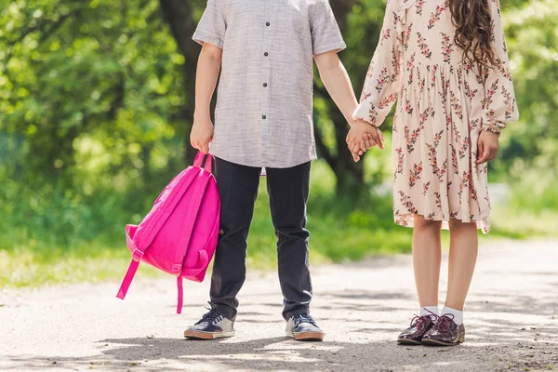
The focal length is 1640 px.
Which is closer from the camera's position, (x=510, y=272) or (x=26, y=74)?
(x=510, y=272)

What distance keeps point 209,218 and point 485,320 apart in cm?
229

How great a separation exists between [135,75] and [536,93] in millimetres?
14670

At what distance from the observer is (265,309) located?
407 inches

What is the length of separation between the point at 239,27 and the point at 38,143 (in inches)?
613

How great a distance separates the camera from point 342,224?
863 inches

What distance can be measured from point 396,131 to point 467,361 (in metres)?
1.44

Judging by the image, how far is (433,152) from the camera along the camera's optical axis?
7.97 meters

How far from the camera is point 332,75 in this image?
835 centimetres

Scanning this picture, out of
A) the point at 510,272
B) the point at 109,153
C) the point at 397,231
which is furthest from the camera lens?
the point at 109,153

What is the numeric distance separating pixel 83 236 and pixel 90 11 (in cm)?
469

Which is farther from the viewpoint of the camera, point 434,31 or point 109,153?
point 109,153

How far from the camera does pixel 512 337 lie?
28.1 feet

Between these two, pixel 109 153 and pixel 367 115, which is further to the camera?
pixel 109 153

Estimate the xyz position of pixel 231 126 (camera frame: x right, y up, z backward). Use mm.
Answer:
(-238, 297, -8141)

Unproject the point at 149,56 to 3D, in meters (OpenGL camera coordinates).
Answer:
(-1.85, 1.85, -23.36)

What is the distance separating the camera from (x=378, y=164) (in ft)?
93.9

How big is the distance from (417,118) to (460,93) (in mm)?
286

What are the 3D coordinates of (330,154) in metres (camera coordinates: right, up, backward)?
(0.83, 0.50, -26.39)

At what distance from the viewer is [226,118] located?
8.18 metres

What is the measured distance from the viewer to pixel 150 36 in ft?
76.9

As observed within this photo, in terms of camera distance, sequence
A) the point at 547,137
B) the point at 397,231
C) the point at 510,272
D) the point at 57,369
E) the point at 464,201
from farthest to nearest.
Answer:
the point at 547,137
the point at 397,231
the point at 510,272
the point at 464,201
the point at 57,369

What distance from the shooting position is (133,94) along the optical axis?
22.1m
